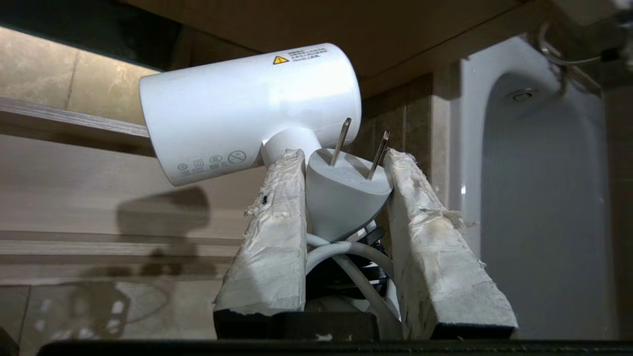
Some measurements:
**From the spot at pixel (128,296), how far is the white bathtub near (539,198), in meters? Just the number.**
1.153

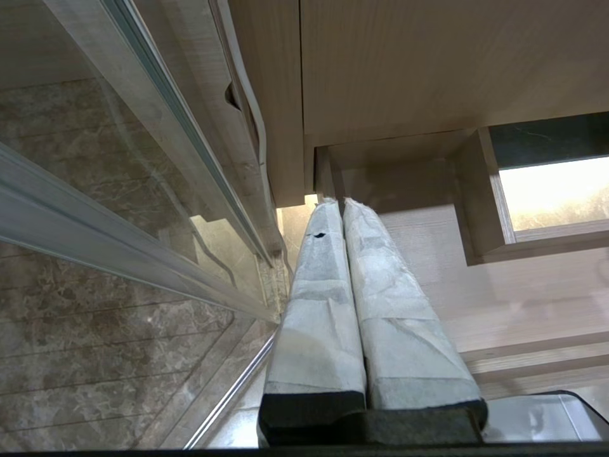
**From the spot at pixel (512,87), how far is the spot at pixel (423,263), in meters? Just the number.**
0.342

